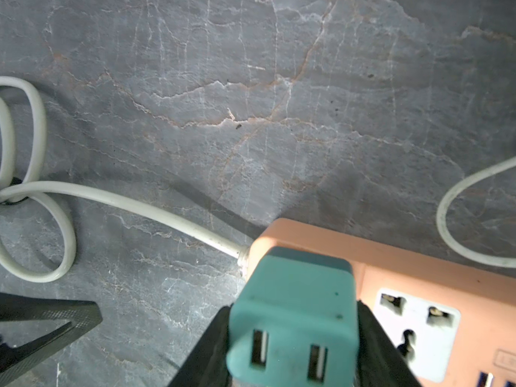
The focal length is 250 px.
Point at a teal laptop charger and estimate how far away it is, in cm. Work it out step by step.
Location: (294, 310)
Edge pixels: (230, 310), (358, 335)
Size in the image = sqrt((358 - 230)**2 + (335 - 310)**2) = 130 px
Real size ~ 3.9 cm
Depth = focal length * real size / size in the image = 250 * 3.9 / 130 = 7.5 cm
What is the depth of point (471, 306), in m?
0.10
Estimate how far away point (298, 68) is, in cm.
14.3
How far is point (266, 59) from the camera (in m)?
0.15
